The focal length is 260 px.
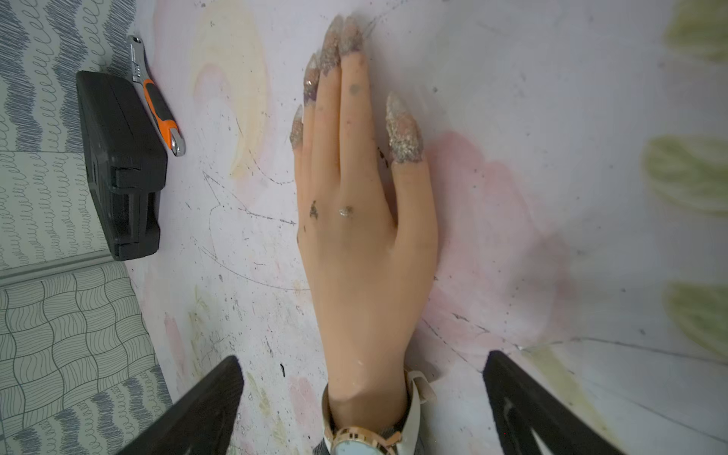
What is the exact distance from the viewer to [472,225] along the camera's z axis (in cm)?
12.1

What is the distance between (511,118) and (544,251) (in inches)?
2.07

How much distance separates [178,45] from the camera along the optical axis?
0.946 feet

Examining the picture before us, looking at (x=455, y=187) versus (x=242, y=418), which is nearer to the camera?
(x=455, y=187)

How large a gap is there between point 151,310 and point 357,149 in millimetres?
748

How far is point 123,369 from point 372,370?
874 millimetres

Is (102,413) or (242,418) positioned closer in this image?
(242,418)

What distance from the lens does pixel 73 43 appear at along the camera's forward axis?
1.235 ft

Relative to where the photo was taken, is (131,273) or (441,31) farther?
(131,273)

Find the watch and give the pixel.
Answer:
[362,443]

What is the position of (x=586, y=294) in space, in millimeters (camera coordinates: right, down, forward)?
(87, 26, 98)

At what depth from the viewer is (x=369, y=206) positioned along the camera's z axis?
0.121m

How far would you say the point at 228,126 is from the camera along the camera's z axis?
0.814ft

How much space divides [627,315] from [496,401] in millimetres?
56

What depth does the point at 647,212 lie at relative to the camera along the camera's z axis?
8.5 cm

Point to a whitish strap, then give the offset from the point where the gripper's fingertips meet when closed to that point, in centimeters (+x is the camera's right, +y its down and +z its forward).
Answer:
[413, 409], offset (2.6, 3.7, 3.3)

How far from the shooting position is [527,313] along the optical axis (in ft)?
0.366

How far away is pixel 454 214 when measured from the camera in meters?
0.126

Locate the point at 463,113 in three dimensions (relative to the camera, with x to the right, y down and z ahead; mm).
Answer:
(47, -46, 116)
